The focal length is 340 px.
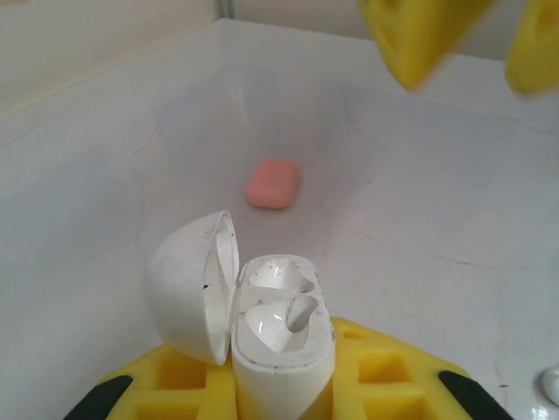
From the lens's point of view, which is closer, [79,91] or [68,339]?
[68,339]

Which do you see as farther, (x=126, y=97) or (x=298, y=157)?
(x=126, y=97)

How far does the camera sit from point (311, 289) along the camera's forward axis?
0.261 feet

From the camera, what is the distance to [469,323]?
0.233 m

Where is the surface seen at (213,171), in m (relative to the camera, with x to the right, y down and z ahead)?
(-0.071, -0.039, 0.365)

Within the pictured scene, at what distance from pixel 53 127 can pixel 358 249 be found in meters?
0.419

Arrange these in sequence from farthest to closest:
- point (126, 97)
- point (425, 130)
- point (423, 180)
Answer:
point (126, 97), point (425, 130), point (423, 180)

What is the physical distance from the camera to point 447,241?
0.930ft

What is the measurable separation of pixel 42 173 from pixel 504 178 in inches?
19.09

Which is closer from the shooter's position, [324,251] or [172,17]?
[324,251]

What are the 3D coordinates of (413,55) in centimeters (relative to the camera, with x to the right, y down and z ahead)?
(4.4, -5.1, 11.3)

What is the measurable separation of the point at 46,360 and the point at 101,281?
63mm

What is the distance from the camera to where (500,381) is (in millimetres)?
205

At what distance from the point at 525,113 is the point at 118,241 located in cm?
48.3

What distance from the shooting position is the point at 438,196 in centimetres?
32.2

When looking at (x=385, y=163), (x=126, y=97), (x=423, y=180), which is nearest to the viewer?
(x=423, y=180)

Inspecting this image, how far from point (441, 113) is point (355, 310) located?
0.306m

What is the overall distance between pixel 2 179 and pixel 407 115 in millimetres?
473

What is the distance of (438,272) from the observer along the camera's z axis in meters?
0.262

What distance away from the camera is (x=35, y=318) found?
24.9 cm

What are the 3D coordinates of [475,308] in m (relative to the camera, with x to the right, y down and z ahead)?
(0.137, 0.071, 0.240)

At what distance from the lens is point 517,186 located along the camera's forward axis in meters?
0.327

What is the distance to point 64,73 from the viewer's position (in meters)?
0.546
